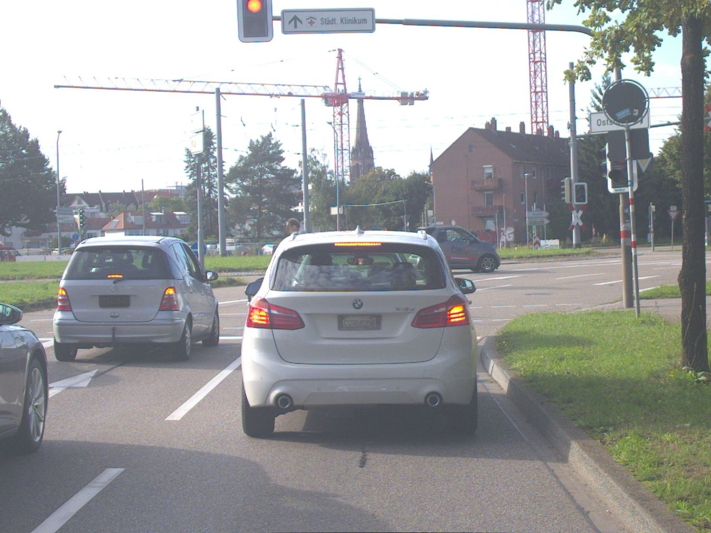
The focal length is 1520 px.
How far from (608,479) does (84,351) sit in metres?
11.2

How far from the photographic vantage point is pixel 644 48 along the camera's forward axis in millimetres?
14424

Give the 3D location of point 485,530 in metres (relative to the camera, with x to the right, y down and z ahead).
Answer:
(0.68, 1.38, 7.99)

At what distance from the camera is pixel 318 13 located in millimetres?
28484

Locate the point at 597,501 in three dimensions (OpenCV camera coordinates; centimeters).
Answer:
(140, 136, 883)

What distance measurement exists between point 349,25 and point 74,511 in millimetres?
20875

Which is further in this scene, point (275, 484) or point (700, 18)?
point (700, 18)

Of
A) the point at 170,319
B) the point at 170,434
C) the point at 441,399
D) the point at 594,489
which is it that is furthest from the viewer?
the point at 170,319

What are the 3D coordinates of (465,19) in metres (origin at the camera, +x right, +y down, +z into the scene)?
(2.06, -4.60, 28.50)

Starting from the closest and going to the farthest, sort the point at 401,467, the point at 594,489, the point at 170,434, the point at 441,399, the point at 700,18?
the point at 594,489
the point at 401,467
the point at 441,399
the point at 170,434
the point at 700,18

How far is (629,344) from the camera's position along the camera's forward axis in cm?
1771

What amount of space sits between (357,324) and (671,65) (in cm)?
614

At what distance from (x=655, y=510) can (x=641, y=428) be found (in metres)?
2.81

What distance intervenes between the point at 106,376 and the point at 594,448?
8413 mm

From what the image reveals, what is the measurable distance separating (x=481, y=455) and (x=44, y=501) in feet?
10.5

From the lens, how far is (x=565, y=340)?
18.8 m

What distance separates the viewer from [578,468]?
10.1 m

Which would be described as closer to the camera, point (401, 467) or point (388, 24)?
point (401, 467)

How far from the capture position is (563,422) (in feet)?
37.1

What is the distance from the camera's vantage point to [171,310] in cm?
1846

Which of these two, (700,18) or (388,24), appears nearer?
(700,18)

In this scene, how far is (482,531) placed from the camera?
787 cm

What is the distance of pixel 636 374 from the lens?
1382 cm
